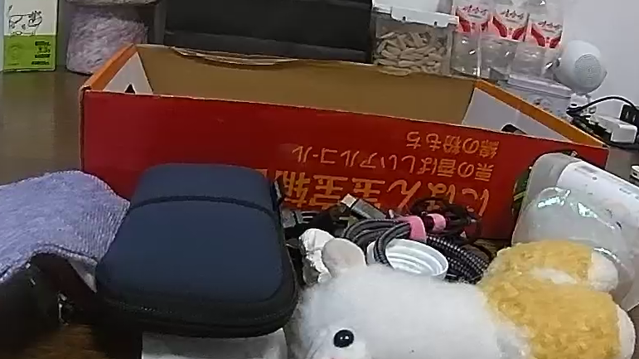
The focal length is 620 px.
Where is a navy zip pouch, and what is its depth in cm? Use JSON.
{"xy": [196, 259], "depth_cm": 23.1}
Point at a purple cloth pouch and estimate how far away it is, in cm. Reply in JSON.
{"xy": [25, 247], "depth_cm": 19.8}
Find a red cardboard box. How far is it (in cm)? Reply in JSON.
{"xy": [380, 135], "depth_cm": 34.6}
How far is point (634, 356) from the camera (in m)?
0.27
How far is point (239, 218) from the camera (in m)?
0.26
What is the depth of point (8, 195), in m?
0.28
